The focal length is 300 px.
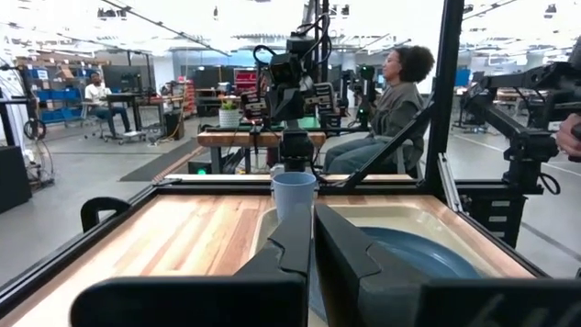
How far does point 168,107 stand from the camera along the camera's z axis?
544.0 cm

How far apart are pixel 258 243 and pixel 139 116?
564.2 centimetres

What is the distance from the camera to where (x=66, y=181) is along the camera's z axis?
354.8 cm

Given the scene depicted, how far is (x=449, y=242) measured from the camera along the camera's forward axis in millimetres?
518

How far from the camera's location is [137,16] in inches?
187.87

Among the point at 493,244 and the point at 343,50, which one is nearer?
the point at 493,244

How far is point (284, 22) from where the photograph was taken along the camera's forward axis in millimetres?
4726

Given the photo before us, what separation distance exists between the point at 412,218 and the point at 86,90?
18.993 ft

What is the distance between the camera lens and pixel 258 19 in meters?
4.726

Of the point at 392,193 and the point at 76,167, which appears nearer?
the point at 392,193

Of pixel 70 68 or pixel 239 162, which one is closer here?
pixel 239 162

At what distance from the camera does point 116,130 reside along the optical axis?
5.553 meters

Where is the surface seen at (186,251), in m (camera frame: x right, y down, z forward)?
(-0.181, 0.153, 0.517)

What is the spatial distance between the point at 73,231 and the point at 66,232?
51 millimetres

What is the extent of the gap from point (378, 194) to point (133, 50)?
548.4 cm

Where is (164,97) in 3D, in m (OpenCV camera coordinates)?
(-2.184, -1.139, 5.162)

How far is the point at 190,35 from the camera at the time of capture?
4854 millimetres

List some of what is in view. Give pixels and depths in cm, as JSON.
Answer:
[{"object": "cup", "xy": [294, 194], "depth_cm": 52.9}]
